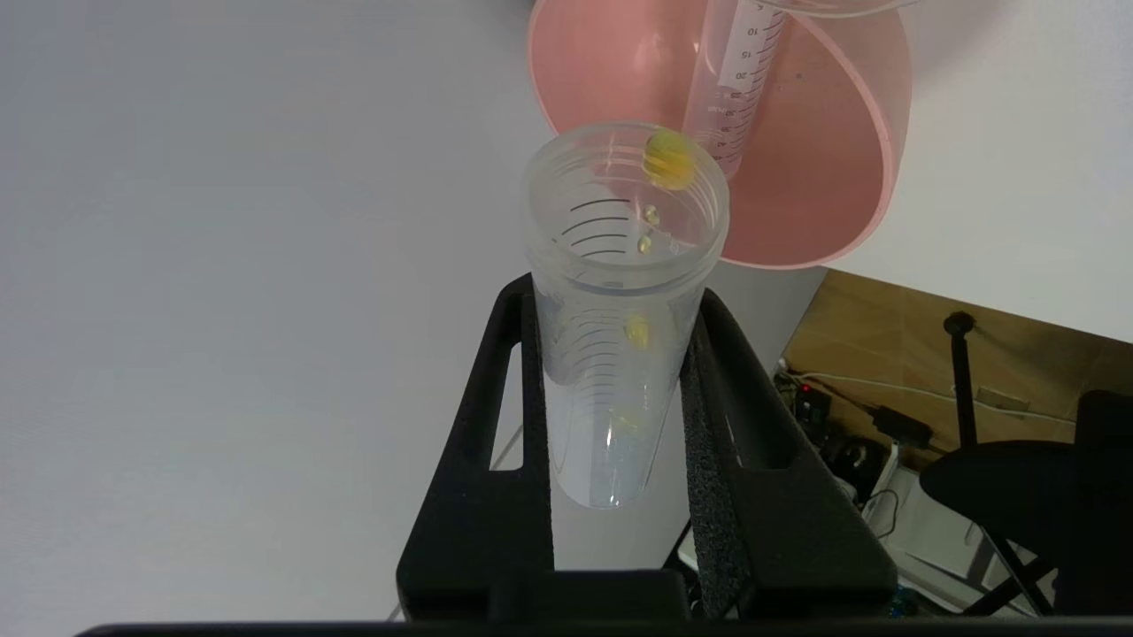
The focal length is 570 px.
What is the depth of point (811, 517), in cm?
6.8
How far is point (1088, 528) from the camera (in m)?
1.018
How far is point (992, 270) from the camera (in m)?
0.286
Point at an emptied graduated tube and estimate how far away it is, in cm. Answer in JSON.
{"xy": [729, 94], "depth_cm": 23.1}
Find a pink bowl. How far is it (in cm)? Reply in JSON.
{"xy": [612, 49], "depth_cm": 25.8}
